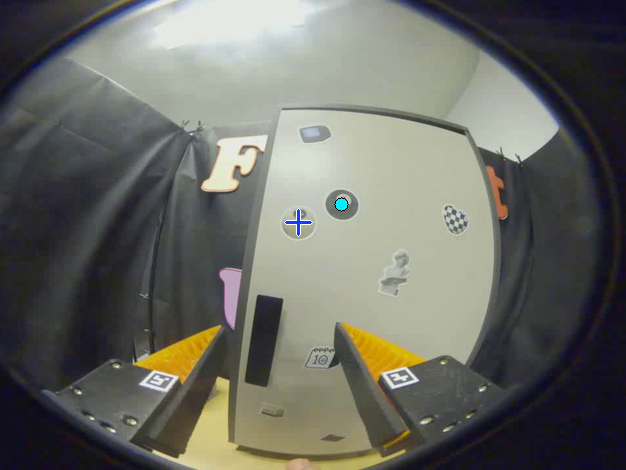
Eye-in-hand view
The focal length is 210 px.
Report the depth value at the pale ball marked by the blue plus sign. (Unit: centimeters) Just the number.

25.4

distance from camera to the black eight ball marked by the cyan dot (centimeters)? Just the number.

24.7

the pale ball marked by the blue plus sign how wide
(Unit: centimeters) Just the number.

4.2

